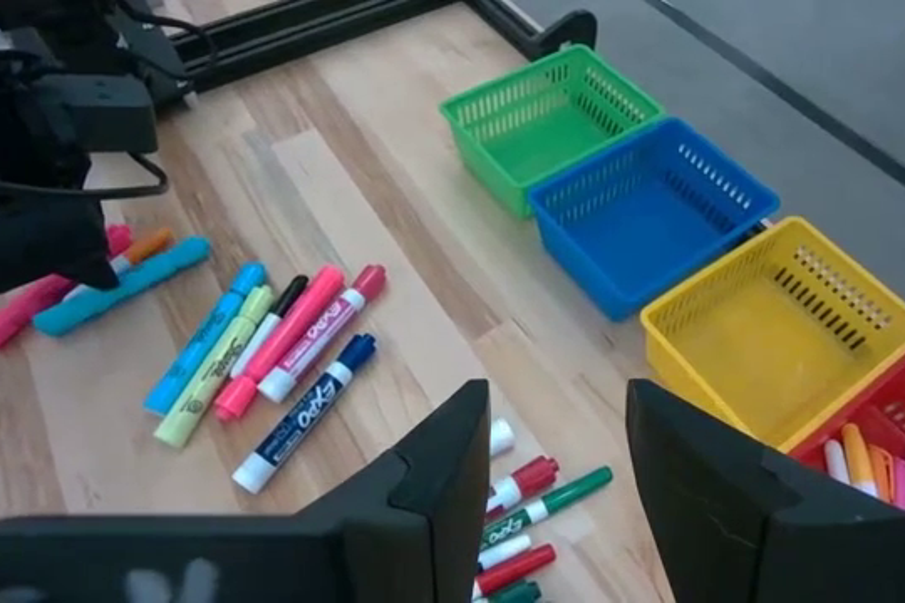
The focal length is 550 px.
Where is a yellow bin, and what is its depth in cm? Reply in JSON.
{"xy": [781, 327], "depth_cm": 39.8}
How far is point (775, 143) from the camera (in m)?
1.759
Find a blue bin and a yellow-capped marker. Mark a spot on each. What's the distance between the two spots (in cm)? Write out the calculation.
Blue bin: at (651, 206), depth: about 45.5 cm
Yellow-capped marker: at (175, 429), depth: about 33.7 cm
Difference in the image plane: about 36.4 cm
Depth difference = 45.5 - 33.7 = 11.8 cm
Distance = sqrt(difference in the image plane^2 + depth difference^2) = sqrt(36.4^2 + 11.8^2) = 38.3 cm
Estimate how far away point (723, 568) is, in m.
0.068
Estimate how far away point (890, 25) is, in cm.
211.0
